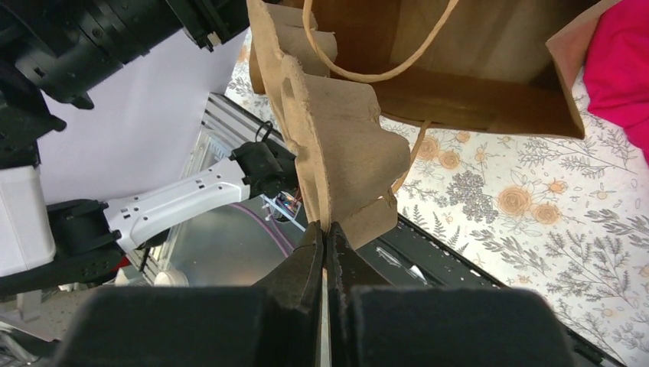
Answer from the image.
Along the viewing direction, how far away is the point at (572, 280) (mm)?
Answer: 431
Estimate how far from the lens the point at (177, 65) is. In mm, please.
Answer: 680
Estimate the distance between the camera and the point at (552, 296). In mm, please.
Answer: 444
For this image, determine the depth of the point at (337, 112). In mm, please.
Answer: 155
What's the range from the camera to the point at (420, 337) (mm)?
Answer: 30
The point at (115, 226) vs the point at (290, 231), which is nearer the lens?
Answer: point at (115, 226)
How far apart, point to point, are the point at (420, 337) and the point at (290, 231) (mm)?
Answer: 652
